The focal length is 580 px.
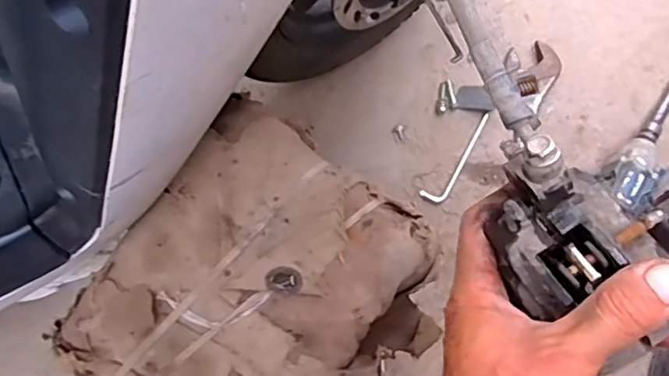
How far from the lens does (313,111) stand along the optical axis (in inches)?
29.05

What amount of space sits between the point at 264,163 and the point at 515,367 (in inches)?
11.17

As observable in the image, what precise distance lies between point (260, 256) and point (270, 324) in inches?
2.11

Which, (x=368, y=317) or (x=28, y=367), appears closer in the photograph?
(x=368, y=317)

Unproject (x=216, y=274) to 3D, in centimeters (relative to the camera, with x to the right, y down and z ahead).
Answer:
(-9.3, 6.8, 45.2)

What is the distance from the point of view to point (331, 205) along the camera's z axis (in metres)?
0.457

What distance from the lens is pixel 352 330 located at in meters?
0.450

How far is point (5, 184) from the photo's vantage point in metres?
0.377

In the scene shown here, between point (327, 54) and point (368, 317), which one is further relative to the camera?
point (327, 54)

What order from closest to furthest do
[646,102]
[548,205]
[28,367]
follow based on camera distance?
1. [548,205]
2. [28,367]
3. [646,102]

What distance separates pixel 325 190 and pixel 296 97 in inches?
12.01

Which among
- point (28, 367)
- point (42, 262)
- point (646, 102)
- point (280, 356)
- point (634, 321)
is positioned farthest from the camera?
point (646, 102)

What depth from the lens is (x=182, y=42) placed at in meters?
0.210

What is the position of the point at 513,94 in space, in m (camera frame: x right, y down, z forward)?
(0.084, -0.044, 0.272)

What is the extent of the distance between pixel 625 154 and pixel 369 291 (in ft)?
1.375

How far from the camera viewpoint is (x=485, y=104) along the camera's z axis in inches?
29.54

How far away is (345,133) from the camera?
2.419 feet

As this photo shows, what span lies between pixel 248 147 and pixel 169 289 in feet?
0.426

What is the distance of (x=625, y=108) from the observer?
752 mm

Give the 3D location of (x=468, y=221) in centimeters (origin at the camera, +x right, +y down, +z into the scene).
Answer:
(7.0, 1.8, 30.3)

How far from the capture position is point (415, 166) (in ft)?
2.425

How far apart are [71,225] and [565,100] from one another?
61.8 centimetres
